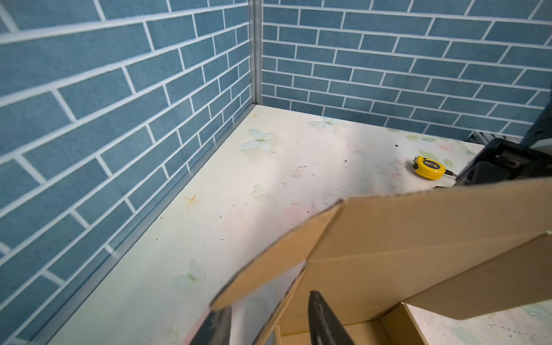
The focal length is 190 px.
Locate the yellow tape measure with one point. [428, 167]
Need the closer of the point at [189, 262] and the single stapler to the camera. not in this picture
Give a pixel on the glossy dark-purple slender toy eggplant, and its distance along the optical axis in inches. can't see any glossy dark-purple slender toy eggplant
